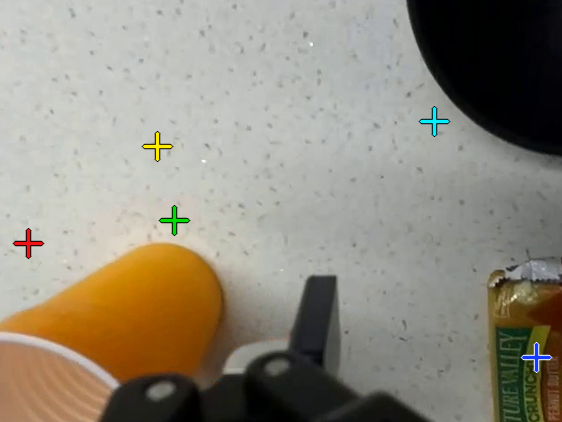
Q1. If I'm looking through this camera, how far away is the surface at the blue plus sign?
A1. approx. 282 mm

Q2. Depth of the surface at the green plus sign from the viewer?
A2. approx. 332 mm

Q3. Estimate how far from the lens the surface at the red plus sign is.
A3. approx. 356 mm

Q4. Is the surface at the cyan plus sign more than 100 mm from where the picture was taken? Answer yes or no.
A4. yes

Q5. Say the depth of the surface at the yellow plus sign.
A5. approx. 321 mm

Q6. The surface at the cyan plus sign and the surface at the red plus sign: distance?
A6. approx. 212 mm

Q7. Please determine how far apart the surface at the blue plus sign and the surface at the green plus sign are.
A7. approx. 183 mm

